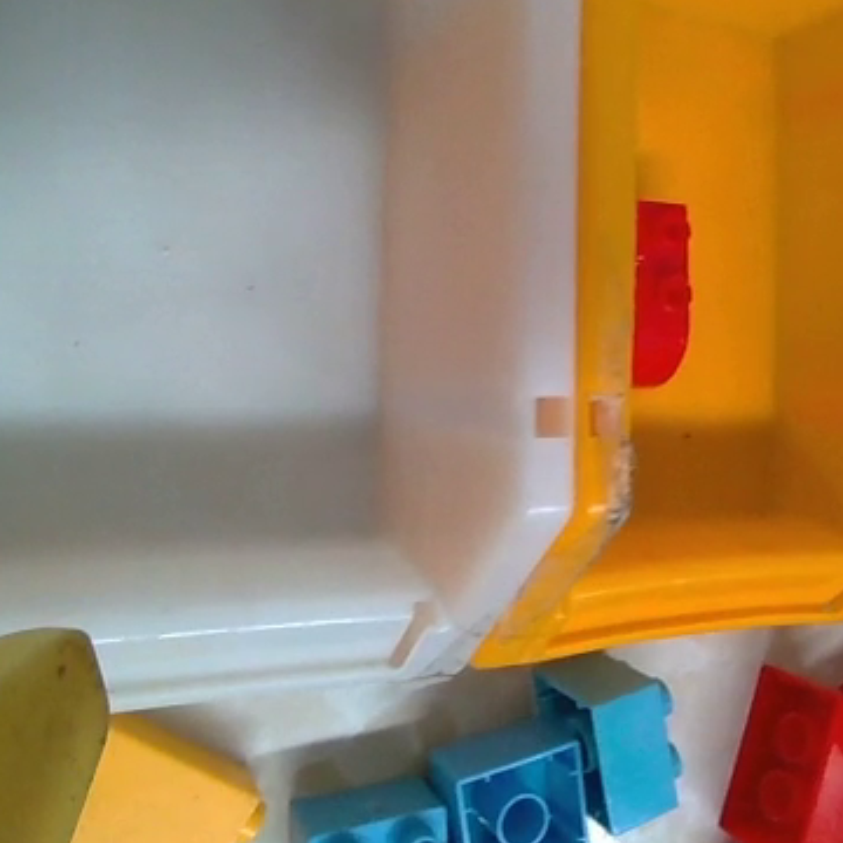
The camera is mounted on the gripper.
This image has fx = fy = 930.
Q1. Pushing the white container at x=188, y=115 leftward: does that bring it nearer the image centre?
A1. no

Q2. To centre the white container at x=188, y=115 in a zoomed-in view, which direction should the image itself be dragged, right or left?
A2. right

